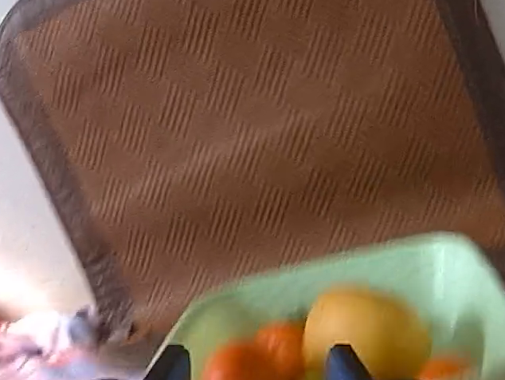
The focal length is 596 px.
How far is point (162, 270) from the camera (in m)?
0.50
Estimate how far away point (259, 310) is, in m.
0.38
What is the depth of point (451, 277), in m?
0.33
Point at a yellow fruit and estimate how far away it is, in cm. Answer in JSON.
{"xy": [367, 325], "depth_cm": 25.9}
